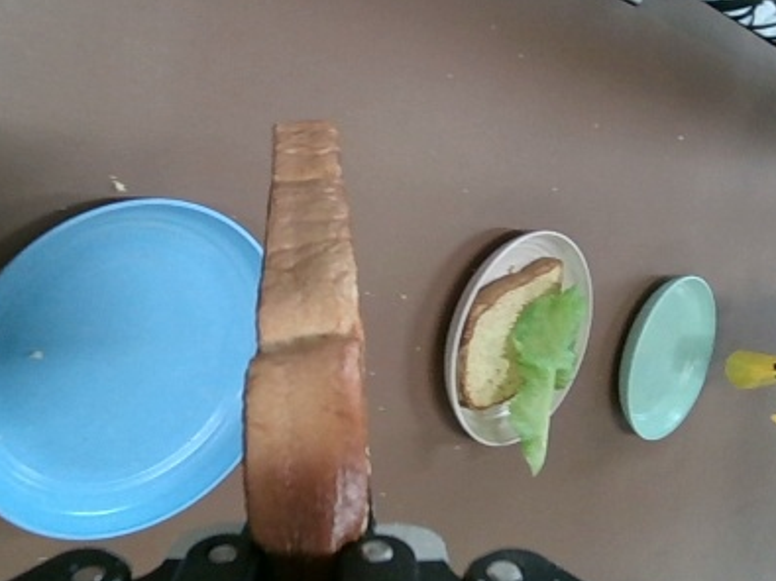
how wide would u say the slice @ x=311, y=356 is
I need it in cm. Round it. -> 2
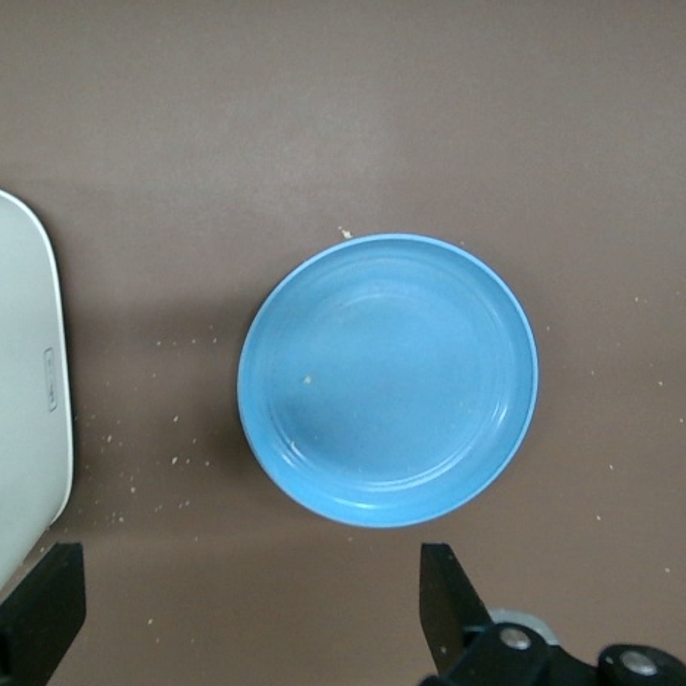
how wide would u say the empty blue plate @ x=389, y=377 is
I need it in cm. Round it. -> 20
